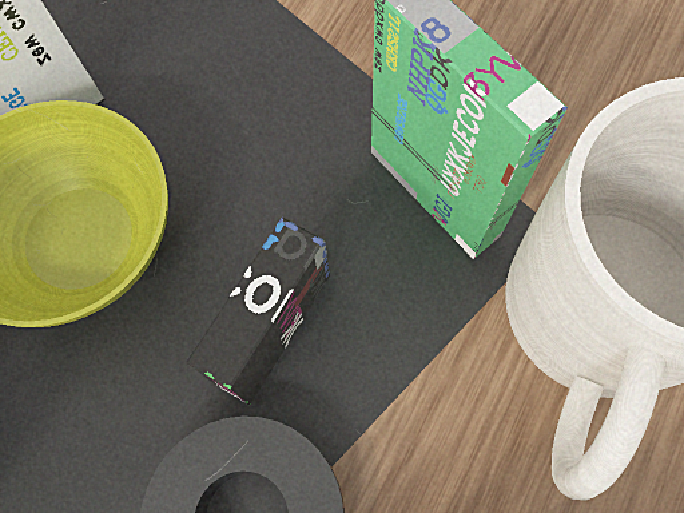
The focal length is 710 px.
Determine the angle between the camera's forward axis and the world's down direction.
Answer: 19°
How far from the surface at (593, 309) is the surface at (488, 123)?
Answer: 5.9 cm
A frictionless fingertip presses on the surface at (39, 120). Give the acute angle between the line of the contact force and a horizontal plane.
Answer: 20°
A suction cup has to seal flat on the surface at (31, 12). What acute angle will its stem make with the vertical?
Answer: 90°
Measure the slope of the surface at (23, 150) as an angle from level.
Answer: 57°
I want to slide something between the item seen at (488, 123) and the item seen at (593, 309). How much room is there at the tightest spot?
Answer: 0.7 cm
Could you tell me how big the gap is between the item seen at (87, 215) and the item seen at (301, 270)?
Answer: 3.4 cm
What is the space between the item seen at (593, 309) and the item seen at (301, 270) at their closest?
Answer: 6.8 cm
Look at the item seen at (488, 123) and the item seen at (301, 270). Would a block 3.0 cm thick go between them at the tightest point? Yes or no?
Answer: yes
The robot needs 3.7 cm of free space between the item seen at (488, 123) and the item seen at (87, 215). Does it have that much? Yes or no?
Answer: yes
